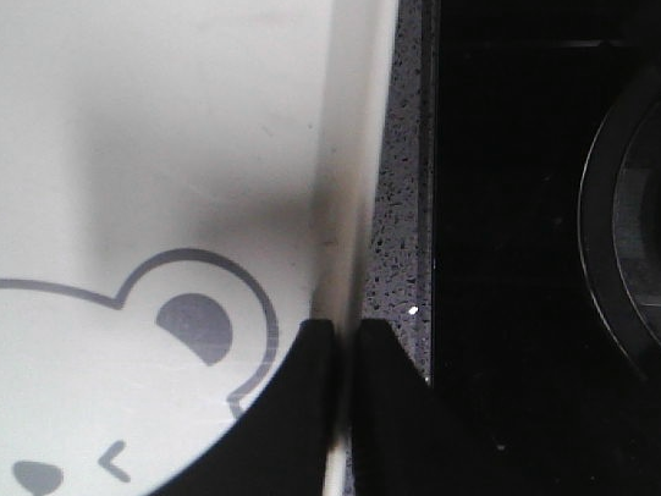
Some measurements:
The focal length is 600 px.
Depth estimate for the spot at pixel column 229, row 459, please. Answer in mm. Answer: 73 mm
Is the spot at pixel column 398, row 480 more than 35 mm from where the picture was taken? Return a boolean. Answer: true
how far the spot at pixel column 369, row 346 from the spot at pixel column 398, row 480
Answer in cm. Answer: 3.7 cm
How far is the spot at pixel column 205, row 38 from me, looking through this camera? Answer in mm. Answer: 156 mm
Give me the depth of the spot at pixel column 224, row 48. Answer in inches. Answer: 6.1 in
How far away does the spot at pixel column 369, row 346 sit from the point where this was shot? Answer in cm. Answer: 10.5 cm
